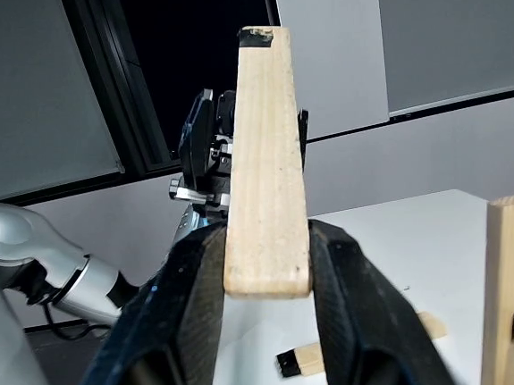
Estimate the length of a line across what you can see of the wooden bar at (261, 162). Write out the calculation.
True span ≈ 2.7 cm
Edges: (231, 162), (300, 162)
Apparent span = 300 − 231 = 69 px
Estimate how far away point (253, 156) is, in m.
0.11
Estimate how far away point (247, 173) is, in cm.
10.4
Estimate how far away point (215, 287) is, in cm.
8.0
